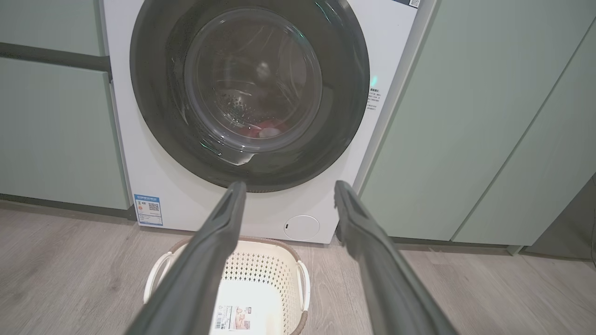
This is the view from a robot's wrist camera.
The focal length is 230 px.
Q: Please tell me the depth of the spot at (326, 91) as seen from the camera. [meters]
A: 0.506 m.
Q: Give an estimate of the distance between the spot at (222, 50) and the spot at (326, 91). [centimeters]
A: 23.9 cm.
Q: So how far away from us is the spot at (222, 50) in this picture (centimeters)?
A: 48.6 cm.
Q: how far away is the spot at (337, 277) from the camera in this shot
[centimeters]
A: 69.7 cm.
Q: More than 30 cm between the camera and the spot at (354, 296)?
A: Yep.
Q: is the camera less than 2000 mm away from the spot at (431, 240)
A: Yep.
